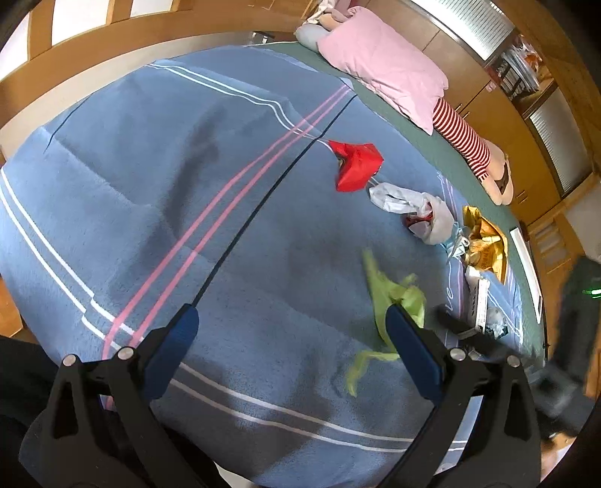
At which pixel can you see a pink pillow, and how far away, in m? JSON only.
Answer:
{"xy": [383, 71], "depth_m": 0.547}

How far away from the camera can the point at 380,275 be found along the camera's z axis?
230 millimetres

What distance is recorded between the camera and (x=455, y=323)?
0.227 meters

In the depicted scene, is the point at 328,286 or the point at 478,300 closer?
the point at 328,286

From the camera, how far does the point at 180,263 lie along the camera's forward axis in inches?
6.13

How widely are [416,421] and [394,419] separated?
0.039 meters

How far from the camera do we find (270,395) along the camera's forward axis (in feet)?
0.451

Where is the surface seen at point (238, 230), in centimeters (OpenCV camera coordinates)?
(-4.4, -0.9, 18.9)

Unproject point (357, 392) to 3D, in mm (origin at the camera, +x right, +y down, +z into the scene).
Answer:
(57, 129, 162)

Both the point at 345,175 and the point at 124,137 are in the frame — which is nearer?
the point at 124,137

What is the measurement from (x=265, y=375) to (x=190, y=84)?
0.368m

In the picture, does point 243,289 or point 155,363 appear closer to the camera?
point 155,363

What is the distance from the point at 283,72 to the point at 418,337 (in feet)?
1.603

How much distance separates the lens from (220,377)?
0.131m

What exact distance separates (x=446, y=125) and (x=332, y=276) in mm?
948

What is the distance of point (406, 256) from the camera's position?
0.267m

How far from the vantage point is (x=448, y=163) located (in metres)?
0.590

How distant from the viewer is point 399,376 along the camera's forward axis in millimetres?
184
